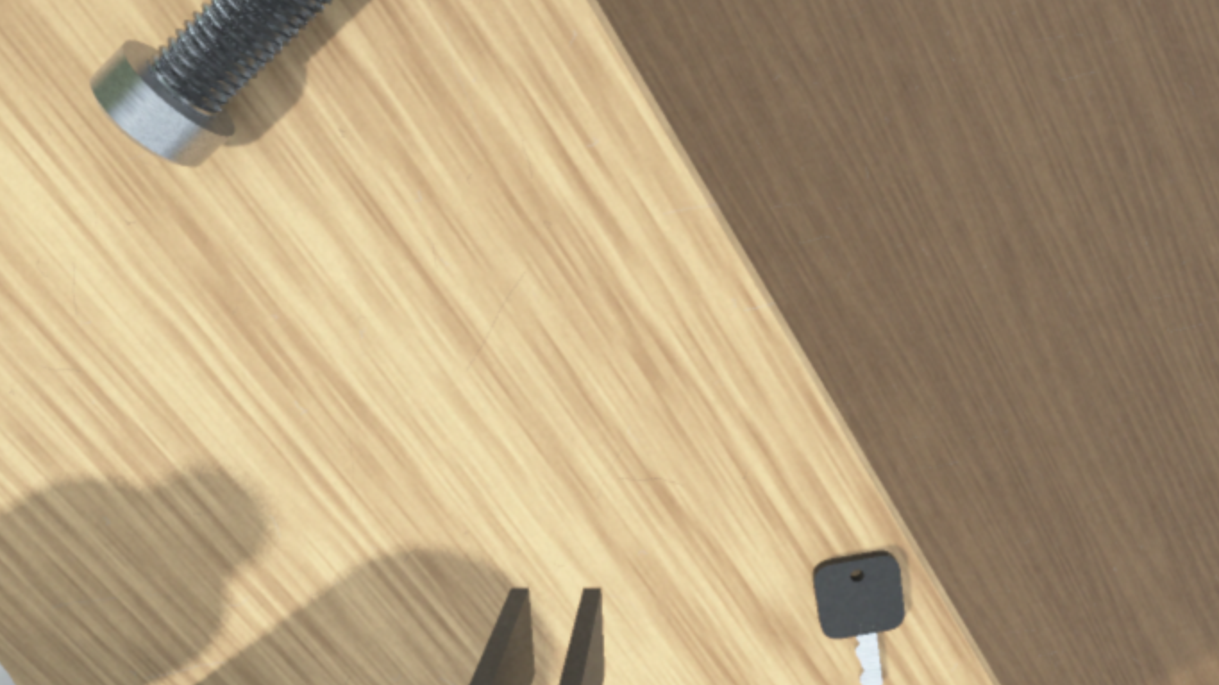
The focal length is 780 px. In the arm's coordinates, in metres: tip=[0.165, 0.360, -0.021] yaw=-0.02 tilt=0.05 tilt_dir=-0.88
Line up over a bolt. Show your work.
Bolt: pixel (208, 63)
Going straight down, the gripper lands at: (594, 462)
Error right in the image ≈ -0.075 m
Error up in the image ≈ 0.098 m
Image right, in the arm's axes = (cos(yaw), sin(yaw)) = (cos(-0.02), sin(-0.02)) = (1.000, -0.020)
Image up, in the arm's axes = (-sin(yaw), cos(yaw)) = (0.020, 1.000)
Move = error right · image right + error up · image up = -0.075 · (1.000, -0.020) + 0.098 · (0.020, 1.000) = (-0.073, 0.100) m
Target = tip + move = (0.165, 0.360) + (-0.073, 0.100) = (0.092, 0.460) m
Length of the move = √((-0.073)² + 0.100²) = 0.124 m
Already lined up (within 0.02 m)? 0.124 ≥ 0.02, so no
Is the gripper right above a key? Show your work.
Key: pixel (860, 605)
Going straight down, the gripper lands at: (594, 462)
Error right in the image ≈ 0.075 m
Error up in the image ≈ -0.044 m
Image right, in the arm's axes = (cos(yaw), sin(yaw)) = (cos(-0.02), sin(-0.02)) = (1.000, -0.020)
Image up, in the arm's axes = (-sin(yaw), cos(yaw)) = (0.020, 1.000)
Move = error right · image right + error up · image up = 0.075 · (1.000, -0.020) + (-0.044) · (0.020, 1.000) = (0.074, -0.045) m
Target = tip + move = (0.165, 0.360) + (0.074, -0.045) = (0.239, 0.315) m
Length of the move = √(0.074² + (-0.045)²) = 0.087 m
Lined up (within 0.02 m)? 0.087 ≥ 0.02, so no
